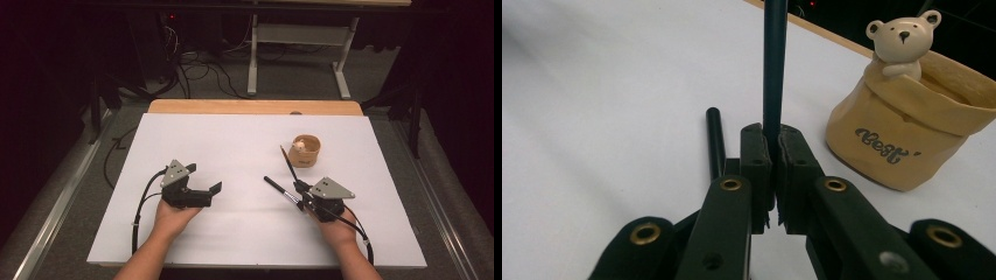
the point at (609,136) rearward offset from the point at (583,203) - 1.4 inches.
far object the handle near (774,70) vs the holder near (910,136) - The holder.
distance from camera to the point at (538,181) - 5.6 inches.
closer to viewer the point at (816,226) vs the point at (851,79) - The point at (816,226).
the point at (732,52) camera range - 11.5 inches.
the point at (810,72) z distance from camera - 11.6 inches.
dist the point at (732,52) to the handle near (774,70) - 9.2 inches.
